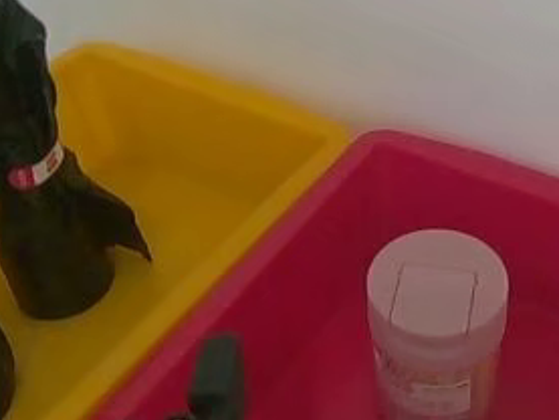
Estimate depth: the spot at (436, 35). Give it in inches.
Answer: approx. 12.7 in
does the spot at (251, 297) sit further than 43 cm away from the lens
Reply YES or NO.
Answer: NO
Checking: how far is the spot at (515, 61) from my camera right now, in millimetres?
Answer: approx. 309 mm
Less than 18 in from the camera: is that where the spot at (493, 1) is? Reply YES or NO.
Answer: YES
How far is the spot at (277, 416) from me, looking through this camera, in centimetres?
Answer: approx. 33.6 cm
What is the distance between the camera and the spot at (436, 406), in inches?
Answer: approx. 11.2 in
